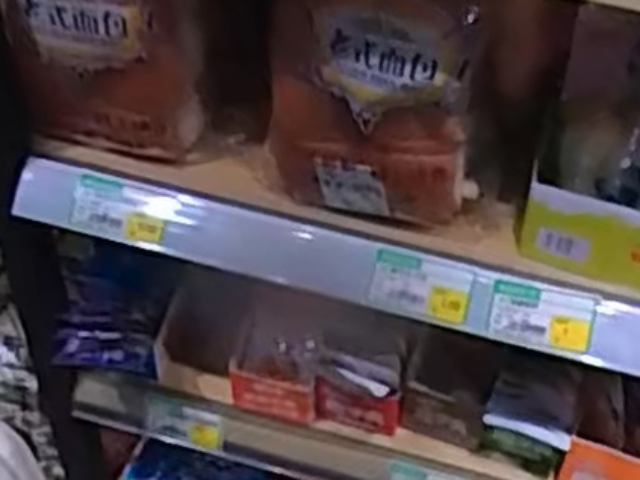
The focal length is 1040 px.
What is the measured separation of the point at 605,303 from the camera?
67.9 cm

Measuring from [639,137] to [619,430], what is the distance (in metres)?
0.249

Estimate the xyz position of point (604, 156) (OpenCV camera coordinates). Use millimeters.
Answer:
(195, -57, 700)

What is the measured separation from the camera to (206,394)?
0.956 metres

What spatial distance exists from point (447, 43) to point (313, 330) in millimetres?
355

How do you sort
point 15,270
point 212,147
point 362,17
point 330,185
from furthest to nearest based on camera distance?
1. point 15,270
2. point 212,147
3. point 330,185
4. point 362,17

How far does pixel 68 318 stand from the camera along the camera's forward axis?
90.7 centimetres

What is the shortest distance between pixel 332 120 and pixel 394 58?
82 millimetres

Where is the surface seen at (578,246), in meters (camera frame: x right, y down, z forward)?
(0.172, 0.004, 0.681)

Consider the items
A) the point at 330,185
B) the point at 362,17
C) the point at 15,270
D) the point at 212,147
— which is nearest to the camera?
the point at 362,17

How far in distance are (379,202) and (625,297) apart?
17.6cm

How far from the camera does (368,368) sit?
2.695ft

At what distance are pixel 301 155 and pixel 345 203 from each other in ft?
0.147

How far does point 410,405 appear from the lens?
884 mm

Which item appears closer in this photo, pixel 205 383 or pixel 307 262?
pixel 307 262

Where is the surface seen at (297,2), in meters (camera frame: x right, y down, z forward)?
(-0.014, -0.147, 0.648)

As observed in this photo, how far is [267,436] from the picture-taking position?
0.945 metres

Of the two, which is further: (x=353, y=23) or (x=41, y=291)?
(x=41, y=291)

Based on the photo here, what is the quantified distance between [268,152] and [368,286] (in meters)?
0.121

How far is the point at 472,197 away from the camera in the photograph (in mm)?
731

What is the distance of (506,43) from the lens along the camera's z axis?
2.403 ft

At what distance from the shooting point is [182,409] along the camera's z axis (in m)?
0.965
